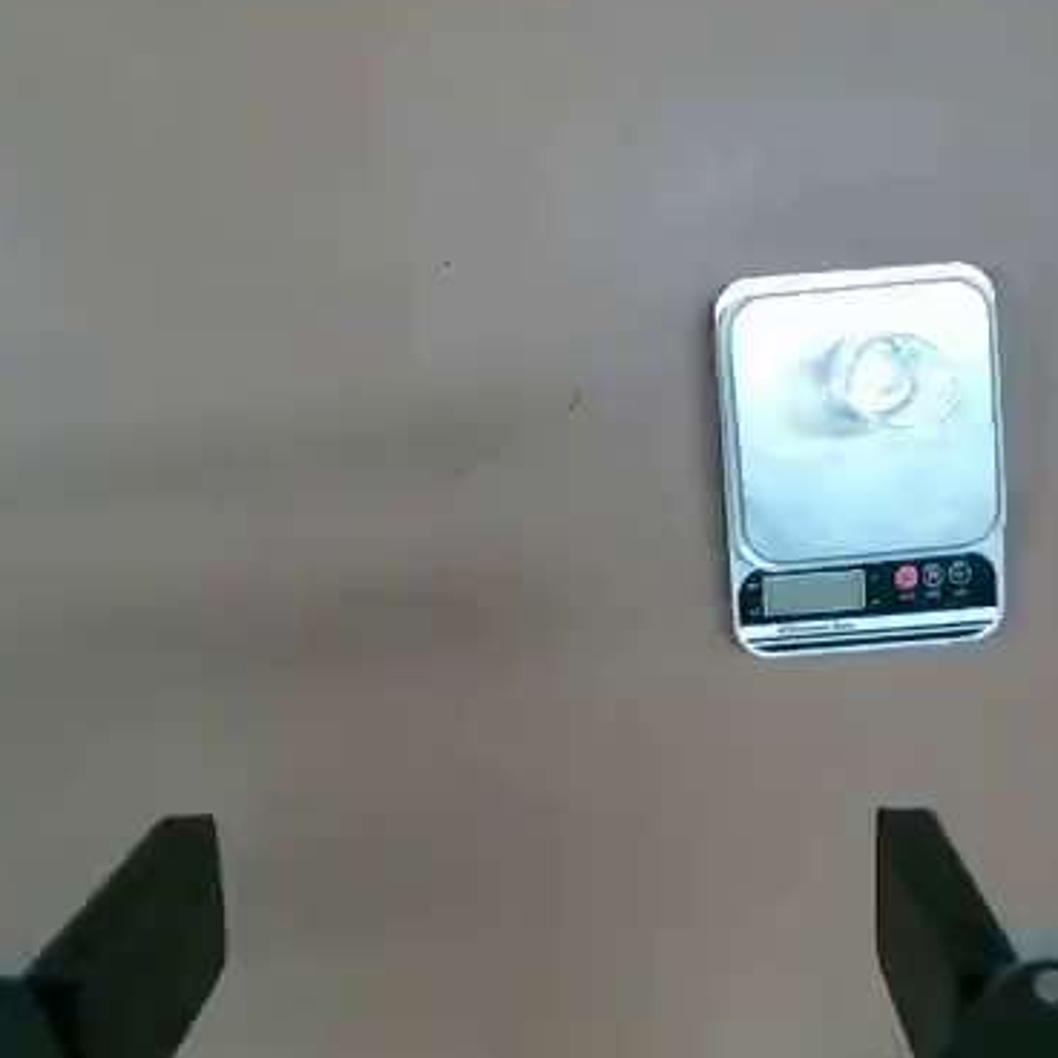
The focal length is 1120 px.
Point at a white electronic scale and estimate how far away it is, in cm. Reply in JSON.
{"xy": [858, 467], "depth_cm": 57.8}
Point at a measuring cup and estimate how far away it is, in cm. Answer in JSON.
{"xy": [884, 378], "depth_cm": 56.8}
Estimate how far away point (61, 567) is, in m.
0.607
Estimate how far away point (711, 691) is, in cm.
62.1
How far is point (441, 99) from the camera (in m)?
0.582
